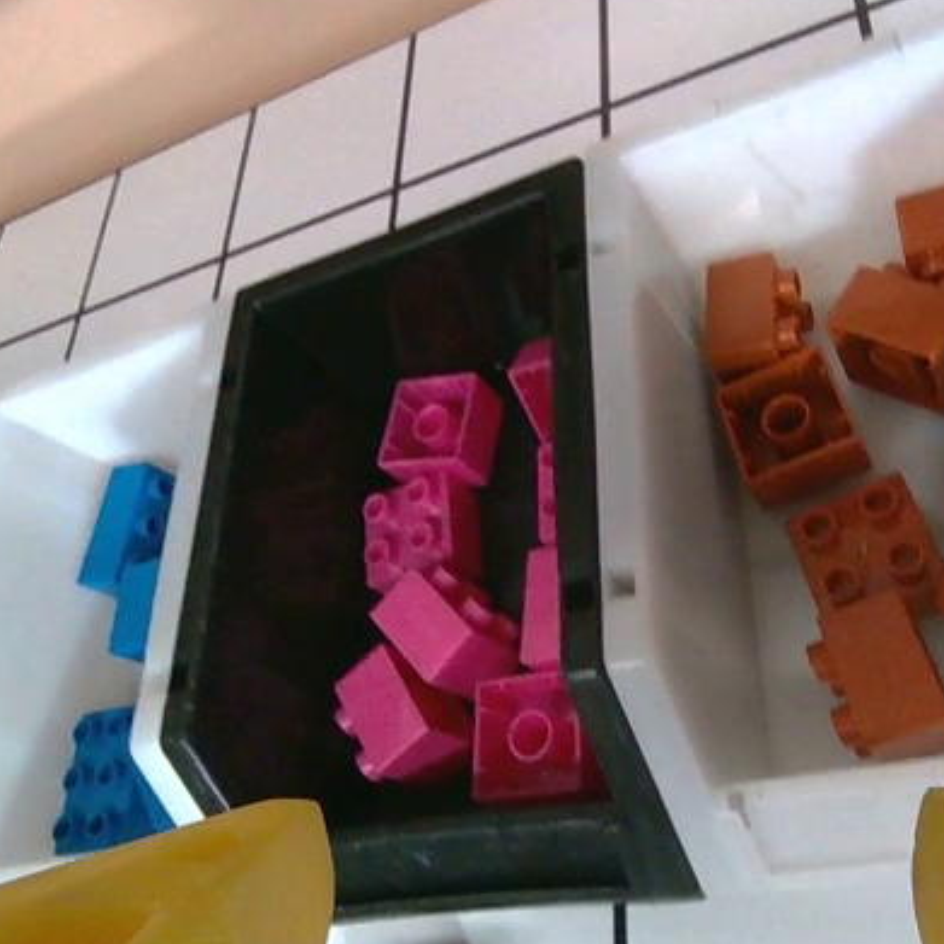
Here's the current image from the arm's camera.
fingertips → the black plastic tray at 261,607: 0.193 metres
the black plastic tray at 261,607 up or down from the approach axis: down
